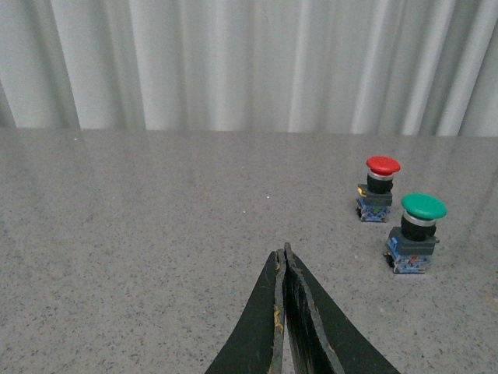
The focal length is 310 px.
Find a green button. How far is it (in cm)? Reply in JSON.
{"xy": [421, 206], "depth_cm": 28.3}
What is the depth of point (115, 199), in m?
0.43
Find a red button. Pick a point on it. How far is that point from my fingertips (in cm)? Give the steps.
Where the fingertips would meet: at (275, 257), depth ≈ 10.2 cm
Red button: at (383, 165), depth ≈ 35.6 cm
Forward = object depth − fingertip depth = 35.6 − 10.2 = 25.4 cm
Right of the fingertips ≈ 14.6 cm
Down from the fingertips ≈ -5.1 cm
Total distance = √(forward² + right² + down²) = √(25.4² + 14.6² + (-5.1)²) = 29.7 cm
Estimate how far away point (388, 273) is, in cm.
30.8
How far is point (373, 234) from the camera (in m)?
0.36
